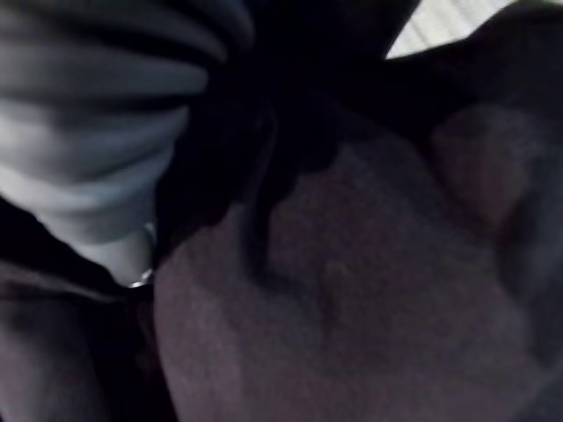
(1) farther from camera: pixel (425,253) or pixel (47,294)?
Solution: Pixel (47,294)
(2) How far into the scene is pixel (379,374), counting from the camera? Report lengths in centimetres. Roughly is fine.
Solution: Roughly 7 cm
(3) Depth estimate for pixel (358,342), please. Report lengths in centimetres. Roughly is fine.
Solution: Roughly 7 cm
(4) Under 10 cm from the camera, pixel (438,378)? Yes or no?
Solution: Yes
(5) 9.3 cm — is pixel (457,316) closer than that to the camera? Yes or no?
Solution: Yes
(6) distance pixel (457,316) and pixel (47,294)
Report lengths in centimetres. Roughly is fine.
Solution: Roughly 12 cm
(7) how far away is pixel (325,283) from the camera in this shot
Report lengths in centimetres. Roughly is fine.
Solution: Roughly 7 cm
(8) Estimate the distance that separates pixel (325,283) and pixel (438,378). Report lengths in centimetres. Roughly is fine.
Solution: Roughly 3 cm
